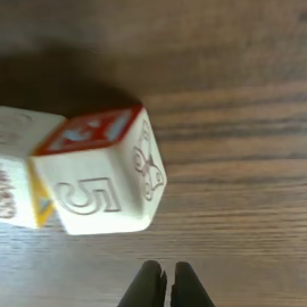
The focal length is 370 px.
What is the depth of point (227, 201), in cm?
13.9
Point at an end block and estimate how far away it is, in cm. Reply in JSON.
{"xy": [102, 184], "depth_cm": 10.7}
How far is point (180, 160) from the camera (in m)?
0.13
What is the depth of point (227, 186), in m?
0.14
